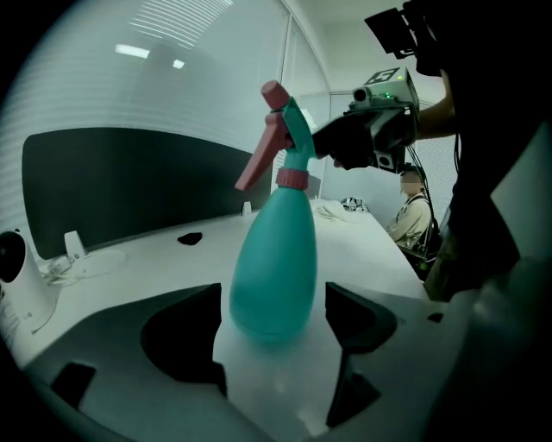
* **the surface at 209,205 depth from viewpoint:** 0.389 m
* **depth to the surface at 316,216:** 0.655 m
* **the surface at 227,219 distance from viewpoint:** 0.455 m
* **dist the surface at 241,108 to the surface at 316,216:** 0.597 m
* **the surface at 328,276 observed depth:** 0.225 m
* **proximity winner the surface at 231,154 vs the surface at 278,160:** The surface at 231,154
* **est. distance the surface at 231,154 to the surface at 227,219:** 0.227 m
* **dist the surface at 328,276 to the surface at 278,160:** 0.641 m
